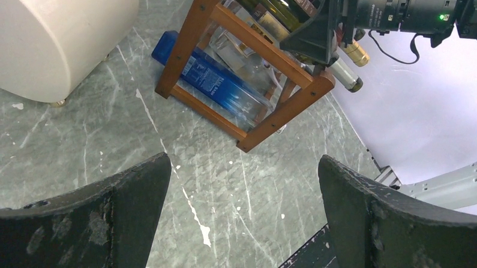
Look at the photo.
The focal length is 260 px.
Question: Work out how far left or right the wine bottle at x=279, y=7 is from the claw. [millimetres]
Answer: right: 40

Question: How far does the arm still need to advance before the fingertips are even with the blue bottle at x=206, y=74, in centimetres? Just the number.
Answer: 31.9

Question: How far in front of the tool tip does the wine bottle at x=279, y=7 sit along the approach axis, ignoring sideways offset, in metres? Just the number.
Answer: 0.276

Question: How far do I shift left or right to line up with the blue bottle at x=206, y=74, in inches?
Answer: left: 3.6

